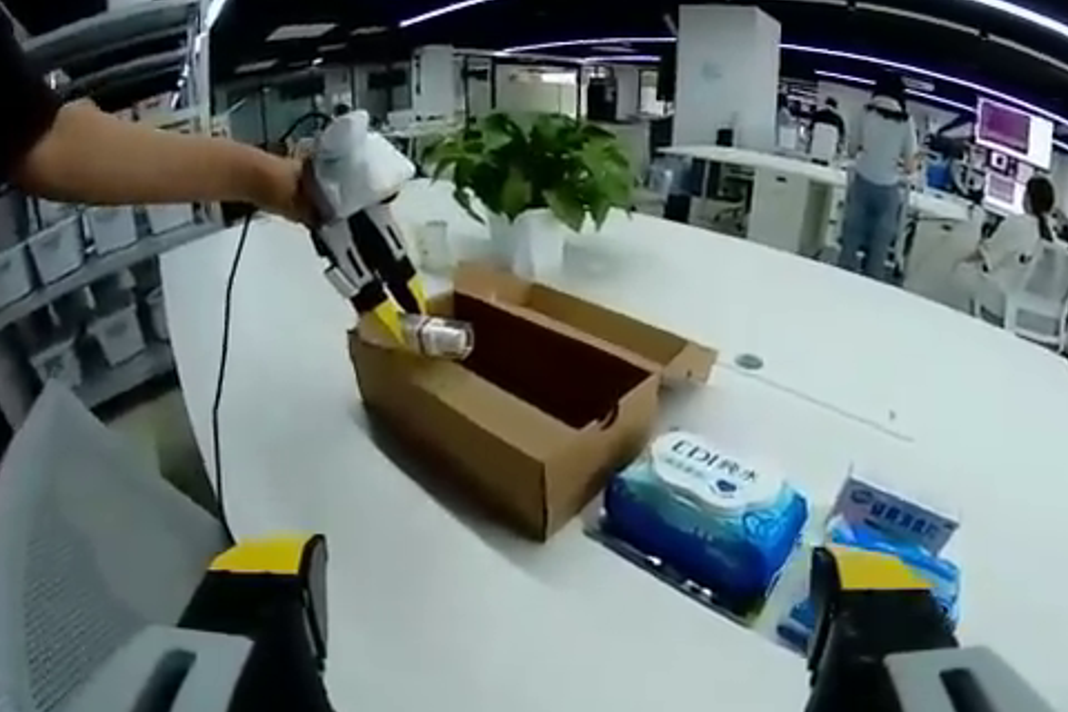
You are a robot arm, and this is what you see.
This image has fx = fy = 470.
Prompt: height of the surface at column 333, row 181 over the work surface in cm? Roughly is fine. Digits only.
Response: 26

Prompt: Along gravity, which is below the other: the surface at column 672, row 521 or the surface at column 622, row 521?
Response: surface at column 622, row 521

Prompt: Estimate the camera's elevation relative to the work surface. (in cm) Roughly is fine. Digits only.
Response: 31

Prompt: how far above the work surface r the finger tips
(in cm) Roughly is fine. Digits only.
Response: 21

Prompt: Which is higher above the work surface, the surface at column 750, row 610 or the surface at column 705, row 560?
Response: surface at column 705, row 560

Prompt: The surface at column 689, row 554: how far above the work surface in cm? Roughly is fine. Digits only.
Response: 2

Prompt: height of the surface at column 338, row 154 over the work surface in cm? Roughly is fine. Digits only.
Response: 29

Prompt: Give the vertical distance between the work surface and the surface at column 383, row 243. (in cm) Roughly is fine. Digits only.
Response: 19

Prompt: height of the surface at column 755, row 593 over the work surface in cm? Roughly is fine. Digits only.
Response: 2

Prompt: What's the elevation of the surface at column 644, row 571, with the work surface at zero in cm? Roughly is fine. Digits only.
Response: 0

